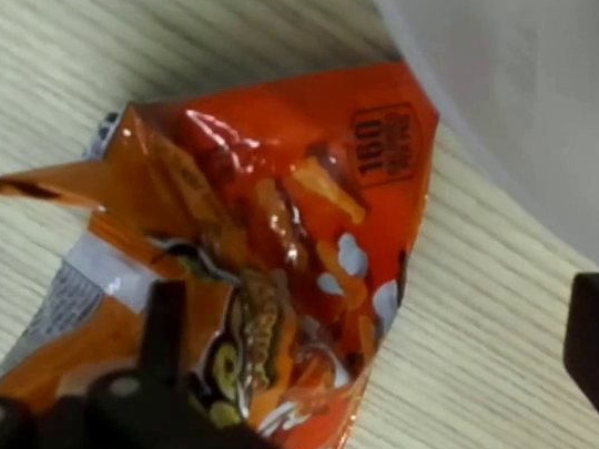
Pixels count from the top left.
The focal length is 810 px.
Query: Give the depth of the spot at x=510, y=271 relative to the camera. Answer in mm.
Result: Approximately 222 mm.
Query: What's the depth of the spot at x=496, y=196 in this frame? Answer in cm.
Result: Approximately 21.3 cm.
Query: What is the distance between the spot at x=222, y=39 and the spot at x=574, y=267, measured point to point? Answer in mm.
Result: Approximately 110 mm.
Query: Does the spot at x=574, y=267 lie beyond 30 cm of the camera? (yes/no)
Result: No.
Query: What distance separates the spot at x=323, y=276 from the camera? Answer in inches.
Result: Approximately 6.9 in.
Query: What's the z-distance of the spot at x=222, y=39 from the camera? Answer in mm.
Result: Approximately 192 mm.
